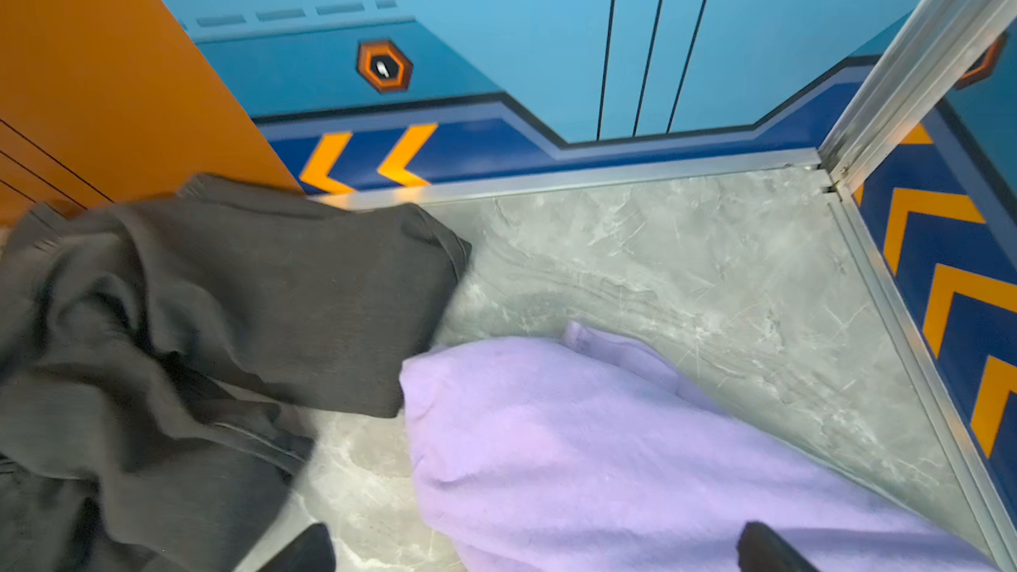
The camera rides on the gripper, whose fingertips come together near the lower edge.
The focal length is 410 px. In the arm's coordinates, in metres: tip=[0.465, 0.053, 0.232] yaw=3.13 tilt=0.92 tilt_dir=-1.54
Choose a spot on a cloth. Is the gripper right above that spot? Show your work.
Cloth: at (592, 484)
Where the gripper would land: (546, 531)
Offset right in the picture: about 0.028 m
Offset up in the picture: about 0.023 m
Picture right, in the arm's axes = (cos(yaw), sin(yaw)) = (cos(3.13), sin(3.13)) = (-1.000, 0.012)
Picture up, in the arm's axes = (-sin(yaw), cos(yaw)) = (-0.012, -1.000)
Move = offset right * picture right + offset up * picture up = 0.028 * (-1.000, 0.012) + 0.023 * (-0.012, -1.000) = (-0.028, -0.023) m
Target = tip + move = (0.465, 0.053) + (-0.028, -0.023) = (0.437, 0.030) m
Distance to move = sqrt((-0.028)^2 + (-0.023)^2) = 0.036 m
Lined up (within 0.02 m)? 0.036 >= 0.02, so no
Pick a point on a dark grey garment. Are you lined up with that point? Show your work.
Dark grey garment: at (131, 474)
Where the gripper would land: (546, 531)
Offset right in the picture: about -0.256 m
Offset up in the picture: about 0.030 m
Picture right, in the arm's axes = (cos(yaw), sin(yaw)) = (cos(3.13), sin(3.13)) = (-1.000, 0.012)
Picture up, in the arm's axes = (-sin(yaw), cos(yaw)) = (-0.012, -1.000)
Move = offset right * picture right + offset up * picture up = -0.256 * (-1.000, 0.012) + 0.030 * (-0.012, -1.000) = (0.256, -0.033) m
Target = tip + move = (0.465, 0.053) + (0.256, -0.033) = (0.721, 0.020) m
Distance to move = sqrt(0.256^2 + (-0.033)^2) = 0.258 m
Lined up (within 0.02 m)? 0.258 >= 0.02, so no
